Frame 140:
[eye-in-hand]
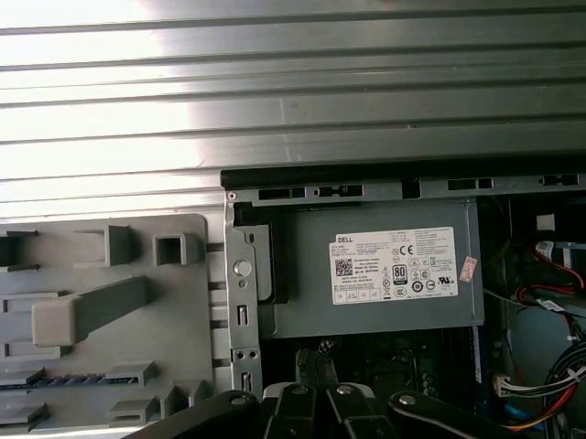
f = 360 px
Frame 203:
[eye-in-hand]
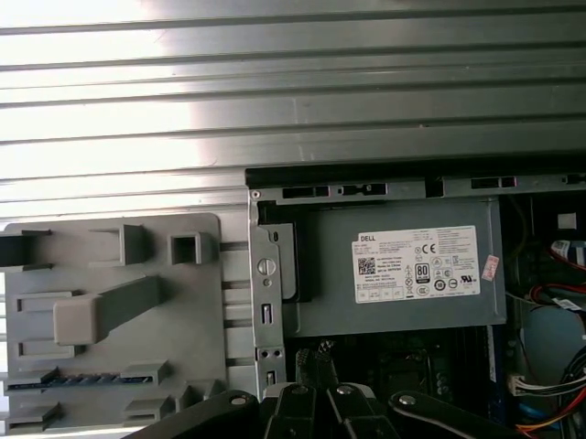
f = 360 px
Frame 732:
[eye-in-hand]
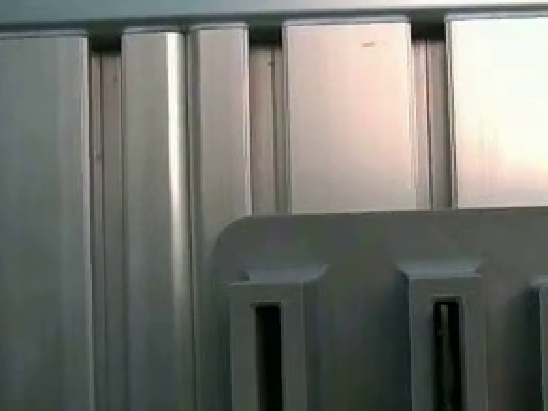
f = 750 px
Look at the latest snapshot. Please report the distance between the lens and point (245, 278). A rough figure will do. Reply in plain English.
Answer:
I'd estimate 17 cm.
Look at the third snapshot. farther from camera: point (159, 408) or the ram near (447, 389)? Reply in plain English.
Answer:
I'd go with point (159, 408).
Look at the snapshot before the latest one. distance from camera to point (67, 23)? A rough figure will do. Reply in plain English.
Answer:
The depth is 38 cm.
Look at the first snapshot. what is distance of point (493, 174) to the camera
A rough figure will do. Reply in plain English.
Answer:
Depth: 21 cm.
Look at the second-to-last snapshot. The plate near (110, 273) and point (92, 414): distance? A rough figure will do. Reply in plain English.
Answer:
Around 14 cm.
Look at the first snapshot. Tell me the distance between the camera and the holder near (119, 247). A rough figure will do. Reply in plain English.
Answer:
Close to 35 cm.
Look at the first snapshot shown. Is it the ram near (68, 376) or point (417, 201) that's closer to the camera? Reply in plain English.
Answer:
Looks like point (417, 201).
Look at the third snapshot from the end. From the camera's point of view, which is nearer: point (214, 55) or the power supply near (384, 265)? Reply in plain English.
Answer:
Pretty sure it's the power supply near (384, 265).
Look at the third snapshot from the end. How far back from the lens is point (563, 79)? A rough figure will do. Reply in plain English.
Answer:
About 39 cm.
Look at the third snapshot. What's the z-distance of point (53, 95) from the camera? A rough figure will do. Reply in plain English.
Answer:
Looks like 19 cm.
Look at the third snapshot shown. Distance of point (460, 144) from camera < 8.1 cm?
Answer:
nope
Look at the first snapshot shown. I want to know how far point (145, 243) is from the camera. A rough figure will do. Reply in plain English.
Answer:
The camera is 37 cm from point (145, 243).
